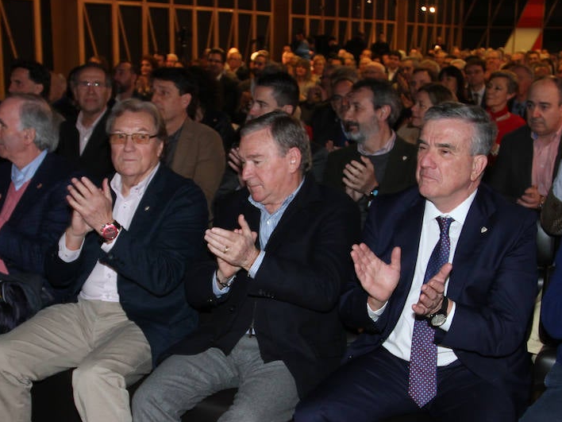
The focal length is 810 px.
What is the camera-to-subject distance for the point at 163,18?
13612mm

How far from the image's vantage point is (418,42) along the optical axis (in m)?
26.6

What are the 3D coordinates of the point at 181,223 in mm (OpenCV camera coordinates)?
(-361, 46, 2924)

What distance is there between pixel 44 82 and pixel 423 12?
72.8ft

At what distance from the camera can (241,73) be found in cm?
1088

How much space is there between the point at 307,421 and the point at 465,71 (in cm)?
756

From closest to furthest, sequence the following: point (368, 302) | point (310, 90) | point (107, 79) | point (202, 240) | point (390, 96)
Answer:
point (368, 302) → point (202, 240) → point (390, 96) → point (107, 79) → point (310, 90)

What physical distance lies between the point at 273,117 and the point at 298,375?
86 cm

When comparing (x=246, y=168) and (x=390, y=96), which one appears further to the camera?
(x=390, y=96)

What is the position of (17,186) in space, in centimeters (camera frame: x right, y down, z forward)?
(-107, -10, 326)

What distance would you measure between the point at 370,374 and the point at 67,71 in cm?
991

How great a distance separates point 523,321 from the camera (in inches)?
94.8

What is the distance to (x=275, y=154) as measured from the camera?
2.68 m

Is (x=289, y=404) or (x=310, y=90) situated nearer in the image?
(x=289, y=404)

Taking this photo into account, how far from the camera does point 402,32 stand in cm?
2500

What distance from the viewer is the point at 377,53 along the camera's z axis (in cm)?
1526

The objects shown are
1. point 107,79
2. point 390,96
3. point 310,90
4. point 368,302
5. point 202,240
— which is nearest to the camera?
point 368,302

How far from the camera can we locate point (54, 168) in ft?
10.6

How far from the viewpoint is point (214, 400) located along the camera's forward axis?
2595mm

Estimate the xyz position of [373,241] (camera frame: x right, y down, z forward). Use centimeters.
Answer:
(30, 10, 267)

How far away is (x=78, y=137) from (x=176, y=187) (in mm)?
2601

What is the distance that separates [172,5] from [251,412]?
480 inches

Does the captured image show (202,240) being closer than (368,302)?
No
